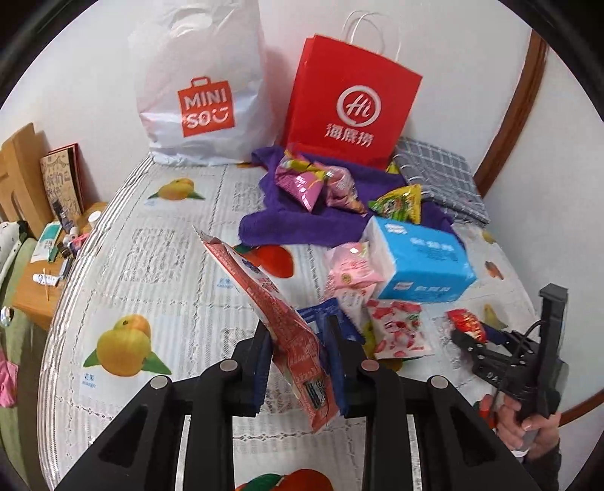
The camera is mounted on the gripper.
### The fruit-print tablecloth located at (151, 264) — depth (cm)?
approximately 21.7 centimetres

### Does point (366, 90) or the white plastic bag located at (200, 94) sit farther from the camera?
point (366, 90)

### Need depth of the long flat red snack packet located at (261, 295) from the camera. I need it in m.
approximately 0.109 metres

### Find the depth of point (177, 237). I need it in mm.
approximately 251 millimetres

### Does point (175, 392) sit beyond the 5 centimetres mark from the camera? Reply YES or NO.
YES

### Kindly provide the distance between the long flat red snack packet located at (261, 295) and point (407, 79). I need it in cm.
approximately 46.7 centimetres

